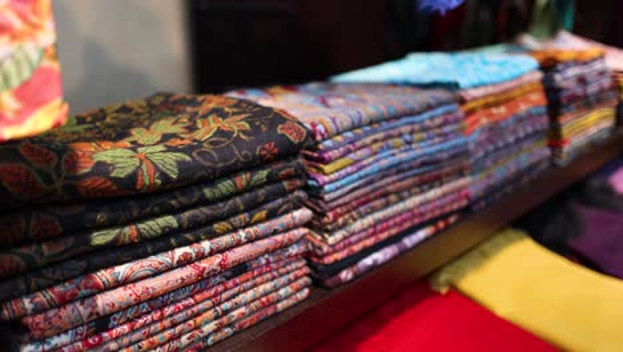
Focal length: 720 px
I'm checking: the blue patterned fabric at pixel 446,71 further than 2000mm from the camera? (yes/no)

No

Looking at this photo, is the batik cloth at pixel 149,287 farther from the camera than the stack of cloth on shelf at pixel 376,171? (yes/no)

No

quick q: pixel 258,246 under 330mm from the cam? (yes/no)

No

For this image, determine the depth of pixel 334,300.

Its depth is about 732mm.

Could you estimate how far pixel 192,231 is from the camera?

Looks like 625mm.

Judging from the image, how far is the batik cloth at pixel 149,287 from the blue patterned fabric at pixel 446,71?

It's about 510mm.

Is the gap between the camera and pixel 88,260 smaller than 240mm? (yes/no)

No

